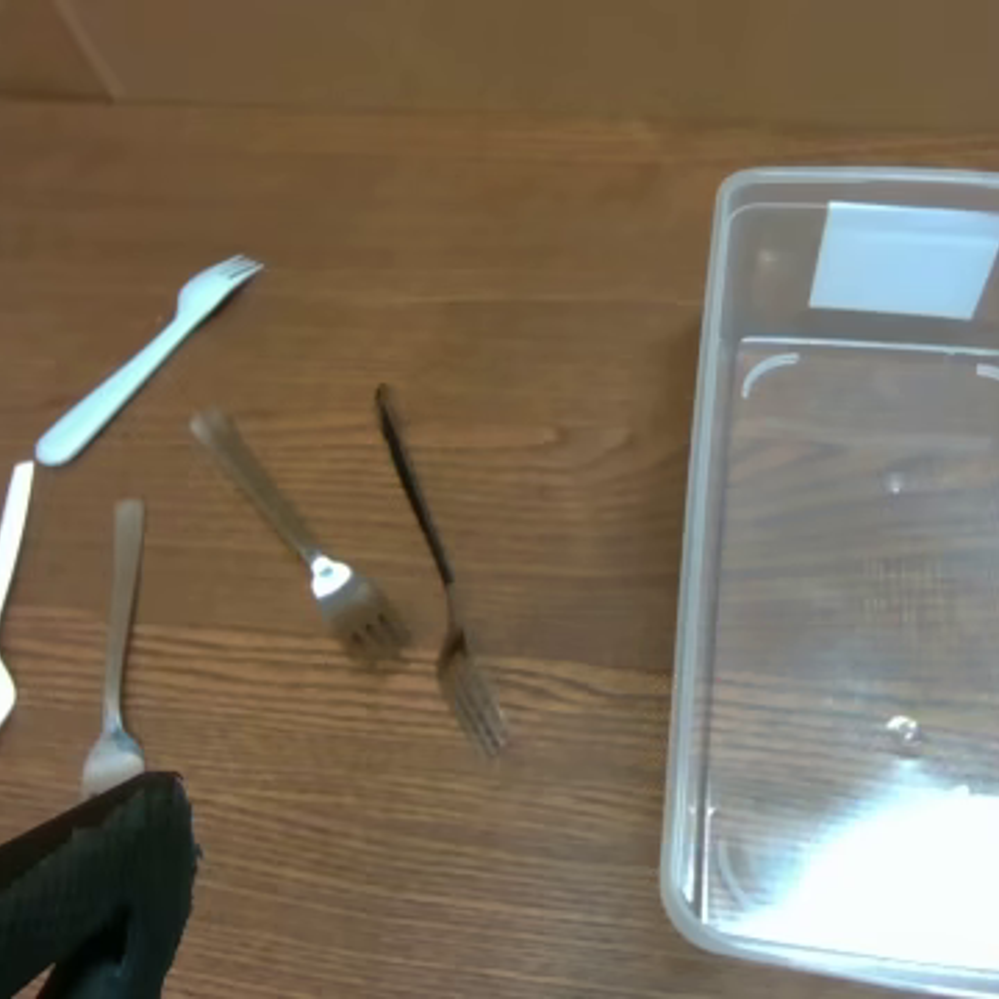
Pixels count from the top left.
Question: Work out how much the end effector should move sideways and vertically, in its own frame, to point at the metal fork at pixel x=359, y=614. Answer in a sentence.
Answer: It's 12.0 centimetres to the left and 14.5 centimetres down in the gripper's frame.

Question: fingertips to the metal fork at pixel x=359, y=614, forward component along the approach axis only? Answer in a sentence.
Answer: Moving straight along its axis, the tool tip reaches the level of the metal fork at pixel x=359, y=614 after 26.0 centimetres.

